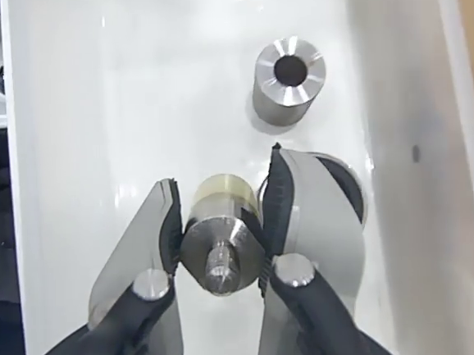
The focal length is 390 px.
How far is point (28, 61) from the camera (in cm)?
17.7
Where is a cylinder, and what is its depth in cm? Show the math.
Location: (288, 70)
Endpoints: (256, 61), (313, 100)
Span in pixels = √((313 - 256)² + (100 - 61)²) = 69 px
Real span ≈ 3.7 cm
Distance = focal length · real span / span in pixels = 390 · 3.7 / 69 = 20.9 cm
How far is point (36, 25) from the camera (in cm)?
19.1
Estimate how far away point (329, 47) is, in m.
0.262
